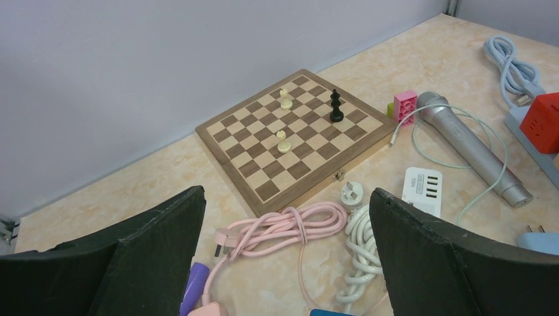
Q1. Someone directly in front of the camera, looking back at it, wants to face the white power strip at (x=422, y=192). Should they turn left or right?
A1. left

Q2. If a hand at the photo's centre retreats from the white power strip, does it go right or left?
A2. left

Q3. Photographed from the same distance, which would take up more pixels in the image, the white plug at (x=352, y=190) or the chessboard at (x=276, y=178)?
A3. the chessboard

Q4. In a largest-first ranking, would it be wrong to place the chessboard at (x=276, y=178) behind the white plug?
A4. yes

